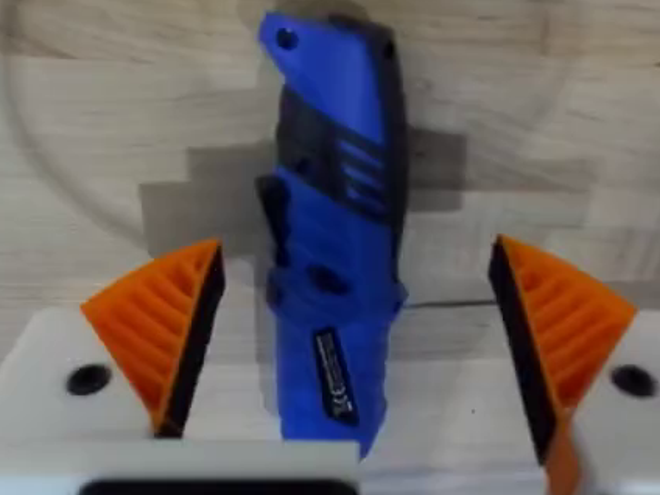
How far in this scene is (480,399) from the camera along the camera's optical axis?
30.0 cm

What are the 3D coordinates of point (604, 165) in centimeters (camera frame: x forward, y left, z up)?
(24.1, -11.9, 3.5)

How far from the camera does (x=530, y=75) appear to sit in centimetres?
21.9

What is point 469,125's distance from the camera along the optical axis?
226 mm

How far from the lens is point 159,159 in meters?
0.22

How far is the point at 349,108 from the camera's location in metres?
0.18

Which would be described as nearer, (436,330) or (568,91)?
(568,91)

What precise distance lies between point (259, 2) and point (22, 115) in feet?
0.31

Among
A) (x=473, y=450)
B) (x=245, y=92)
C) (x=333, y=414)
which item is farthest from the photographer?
(x=473, y=450)

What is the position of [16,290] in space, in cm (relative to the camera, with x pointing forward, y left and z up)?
(23.8, 12.8, -1.7)

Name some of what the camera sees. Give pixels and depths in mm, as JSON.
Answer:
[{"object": "screwdriver", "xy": [333, 226], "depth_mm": 198}]

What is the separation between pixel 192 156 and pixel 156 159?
13mm

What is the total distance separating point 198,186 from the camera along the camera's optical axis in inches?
8.85

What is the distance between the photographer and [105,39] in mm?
196

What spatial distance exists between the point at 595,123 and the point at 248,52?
144 millimetres

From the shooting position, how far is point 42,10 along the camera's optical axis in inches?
7.47

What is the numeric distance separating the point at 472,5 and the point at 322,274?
11.2cm

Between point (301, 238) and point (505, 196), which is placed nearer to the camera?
point (301, 238)
